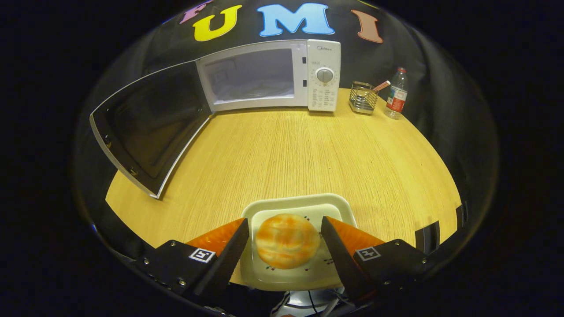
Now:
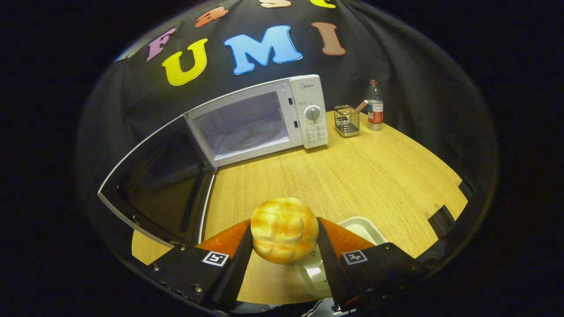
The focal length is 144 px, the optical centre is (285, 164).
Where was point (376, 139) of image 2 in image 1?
[388, 124]
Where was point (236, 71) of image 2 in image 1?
[262, 33]
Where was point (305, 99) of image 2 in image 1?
[319, 60]
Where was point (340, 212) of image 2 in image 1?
[320, 184]
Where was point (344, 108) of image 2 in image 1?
[364, 87]
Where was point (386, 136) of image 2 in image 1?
[401, 126]
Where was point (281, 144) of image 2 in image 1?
[284, 100]
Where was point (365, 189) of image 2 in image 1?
[358, 166]
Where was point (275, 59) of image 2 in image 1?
[305, 29]
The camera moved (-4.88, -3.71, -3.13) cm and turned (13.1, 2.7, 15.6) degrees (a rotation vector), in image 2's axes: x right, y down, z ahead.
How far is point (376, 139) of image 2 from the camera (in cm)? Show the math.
Same point in image 1: (388, 124)
Lens distortion: too large to triangulate
Depth ≈ 41.2 cm
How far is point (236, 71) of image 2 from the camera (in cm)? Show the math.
Same point in image 1: (262, 33)
Lens distortion: too large to triangulate
Depth ≈ 53.8 cm
